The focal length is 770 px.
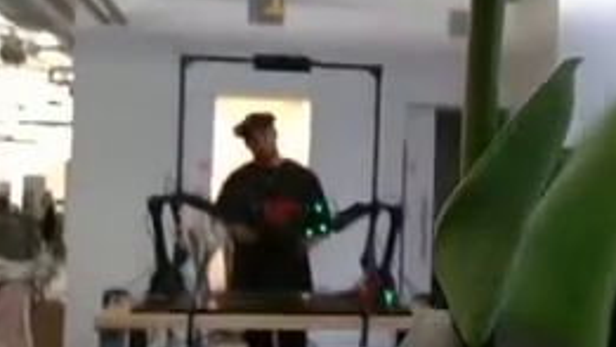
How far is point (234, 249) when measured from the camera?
3076 mm

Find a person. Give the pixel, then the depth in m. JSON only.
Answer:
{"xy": [260, 230], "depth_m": 3.037}

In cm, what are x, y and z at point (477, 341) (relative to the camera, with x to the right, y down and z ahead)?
(2.1, 2.0, 9.0)

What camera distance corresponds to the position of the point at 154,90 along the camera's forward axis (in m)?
4.68

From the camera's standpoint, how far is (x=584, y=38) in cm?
415.6

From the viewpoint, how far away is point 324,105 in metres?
3.50

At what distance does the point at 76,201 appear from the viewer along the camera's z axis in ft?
15.39

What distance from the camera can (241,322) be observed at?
2.63 m

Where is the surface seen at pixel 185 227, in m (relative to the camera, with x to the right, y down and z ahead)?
(-0.470, 0.218, 3.083)

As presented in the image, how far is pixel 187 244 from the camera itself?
3.07 m

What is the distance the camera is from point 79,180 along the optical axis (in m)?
4.69
